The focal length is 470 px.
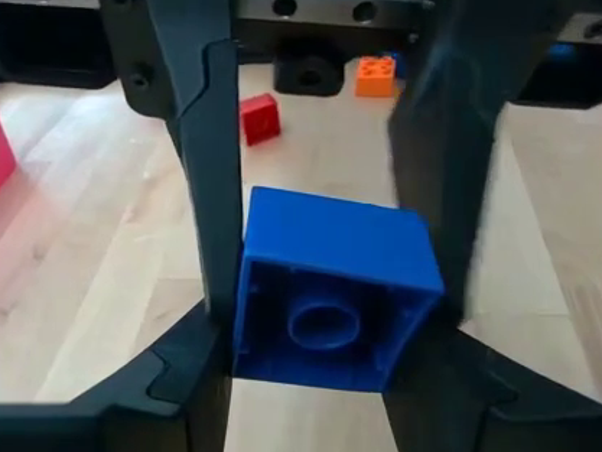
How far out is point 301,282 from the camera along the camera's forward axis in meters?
0.081

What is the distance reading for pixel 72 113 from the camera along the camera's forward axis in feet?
1.496

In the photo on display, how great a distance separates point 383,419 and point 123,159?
296 mm

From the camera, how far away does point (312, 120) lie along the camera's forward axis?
1.329 feet

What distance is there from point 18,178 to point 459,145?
0.406m

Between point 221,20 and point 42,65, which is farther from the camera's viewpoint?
point 42,65

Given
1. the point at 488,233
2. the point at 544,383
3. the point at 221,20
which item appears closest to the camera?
the point at 544,383

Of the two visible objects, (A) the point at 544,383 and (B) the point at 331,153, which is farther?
(B) the point at 331,153

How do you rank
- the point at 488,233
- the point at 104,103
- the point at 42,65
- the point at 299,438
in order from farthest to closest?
the point at 104,103 → the point at 488,233 → the point at 299,438 → the point at 42,65

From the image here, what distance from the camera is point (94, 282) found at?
11.63 inches

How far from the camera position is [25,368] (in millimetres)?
253

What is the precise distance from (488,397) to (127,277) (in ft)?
0.892

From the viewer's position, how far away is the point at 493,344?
245mm

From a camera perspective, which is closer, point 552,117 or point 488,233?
point 488,233

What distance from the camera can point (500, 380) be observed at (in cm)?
6.7

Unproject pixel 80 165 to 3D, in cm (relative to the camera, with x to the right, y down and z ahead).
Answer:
(-19.2, -5.3, 39.1)

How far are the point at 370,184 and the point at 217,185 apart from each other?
10.48 inches

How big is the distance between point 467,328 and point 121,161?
29.8 centimetres

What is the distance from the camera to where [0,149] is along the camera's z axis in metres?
0.378

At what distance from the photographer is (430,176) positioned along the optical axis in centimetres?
9.7

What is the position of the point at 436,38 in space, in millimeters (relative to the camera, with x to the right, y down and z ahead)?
(28, -40, 102)

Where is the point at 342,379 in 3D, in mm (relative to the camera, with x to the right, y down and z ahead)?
(8, 31, 93)
